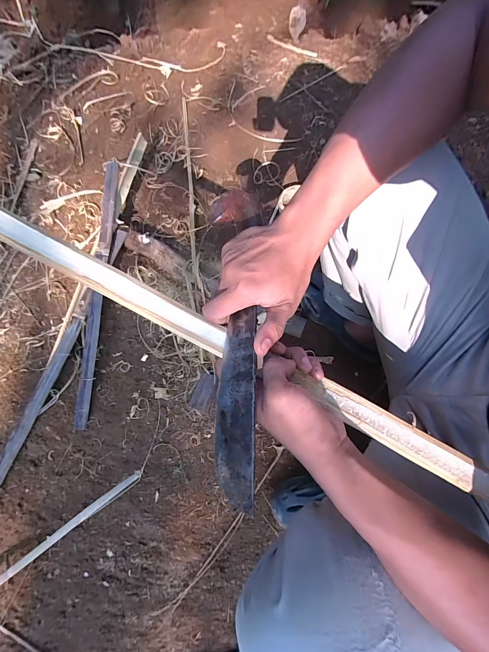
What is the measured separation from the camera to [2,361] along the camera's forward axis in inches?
27.59

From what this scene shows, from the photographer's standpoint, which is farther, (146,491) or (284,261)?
(146,491)

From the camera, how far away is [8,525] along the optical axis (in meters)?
0.573

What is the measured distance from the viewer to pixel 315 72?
0.993 metres

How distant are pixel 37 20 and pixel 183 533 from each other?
197.0 centimetres

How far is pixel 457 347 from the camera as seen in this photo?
0.399m

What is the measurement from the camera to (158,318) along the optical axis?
0.958 ft

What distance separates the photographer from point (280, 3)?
1311mm

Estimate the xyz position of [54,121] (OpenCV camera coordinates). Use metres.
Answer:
(-0.555, -0.581, 0.879)

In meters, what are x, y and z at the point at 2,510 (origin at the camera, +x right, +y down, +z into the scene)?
(-0.529, 0.407, 0.581)

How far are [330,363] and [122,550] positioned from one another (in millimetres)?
611

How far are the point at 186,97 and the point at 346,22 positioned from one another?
872mm

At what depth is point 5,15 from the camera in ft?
4.067

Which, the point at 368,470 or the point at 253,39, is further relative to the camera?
the point at 253,39

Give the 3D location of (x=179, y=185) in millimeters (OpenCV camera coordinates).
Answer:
(-179, -369, 817)

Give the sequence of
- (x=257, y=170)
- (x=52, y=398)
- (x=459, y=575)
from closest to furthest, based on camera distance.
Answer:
(x=459, y=575) < (x=52, y=398) < (x=257, y=170)

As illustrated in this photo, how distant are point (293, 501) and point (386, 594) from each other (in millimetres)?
347

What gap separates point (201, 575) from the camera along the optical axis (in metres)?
0.540

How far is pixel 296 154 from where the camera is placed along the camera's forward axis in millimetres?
867

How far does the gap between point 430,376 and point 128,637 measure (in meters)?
0.738

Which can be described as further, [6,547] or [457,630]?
[6,547]

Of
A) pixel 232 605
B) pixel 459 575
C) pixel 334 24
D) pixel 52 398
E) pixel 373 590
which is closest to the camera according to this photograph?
pixel 459 575

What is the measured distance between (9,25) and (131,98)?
2.844ft
